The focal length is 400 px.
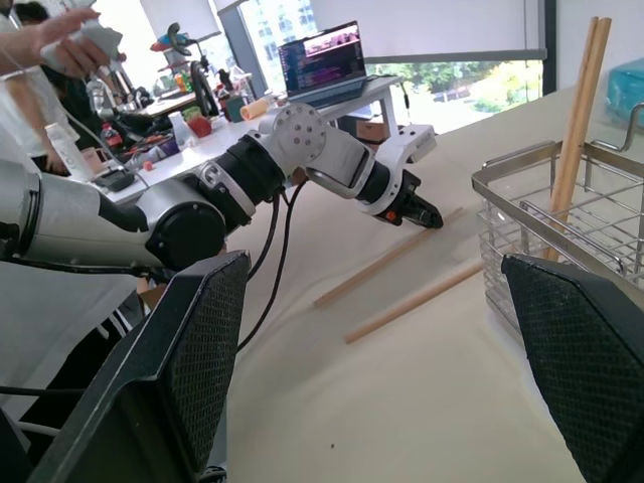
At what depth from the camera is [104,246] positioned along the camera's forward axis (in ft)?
0.99

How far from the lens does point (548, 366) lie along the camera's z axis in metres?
0.08

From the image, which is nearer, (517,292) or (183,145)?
(517,292)

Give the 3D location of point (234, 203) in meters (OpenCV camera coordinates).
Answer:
(-0.074, -0.033, 0.355)

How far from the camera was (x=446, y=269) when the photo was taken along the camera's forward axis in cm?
41.4

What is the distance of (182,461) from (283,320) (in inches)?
14.15

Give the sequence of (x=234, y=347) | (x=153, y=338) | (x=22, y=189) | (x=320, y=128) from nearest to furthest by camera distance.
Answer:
1. (x=153, y=338)
2. (x=234, y=347)
3. (x=22, y=189)
4. (x=320, y=128)

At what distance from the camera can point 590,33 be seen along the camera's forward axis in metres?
0.27

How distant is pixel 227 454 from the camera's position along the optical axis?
30.8cm

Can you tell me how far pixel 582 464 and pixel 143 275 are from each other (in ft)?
1.10

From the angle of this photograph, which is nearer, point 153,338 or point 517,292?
point 153,338

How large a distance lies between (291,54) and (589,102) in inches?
50.23

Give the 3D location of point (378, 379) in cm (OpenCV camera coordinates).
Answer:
(5.0, 11.4, 32.5)

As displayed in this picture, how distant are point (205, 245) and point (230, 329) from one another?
0.26 metres

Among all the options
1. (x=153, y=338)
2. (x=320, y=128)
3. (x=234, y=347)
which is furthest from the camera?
(x=320, y=128)

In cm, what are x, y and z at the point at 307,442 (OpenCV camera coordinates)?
(-0.8, 15.1, 29.6)

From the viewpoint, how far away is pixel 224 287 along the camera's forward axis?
82 mm

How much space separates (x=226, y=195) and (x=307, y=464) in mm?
224

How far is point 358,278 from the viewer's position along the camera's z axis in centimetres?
44.0

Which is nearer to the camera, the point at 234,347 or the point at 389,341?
the point at 234,347

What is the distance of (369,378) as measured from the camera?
32.8 cm

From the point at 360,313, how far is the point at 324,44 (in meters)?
1.23

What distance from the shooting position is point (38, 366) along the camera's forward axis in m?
0.50
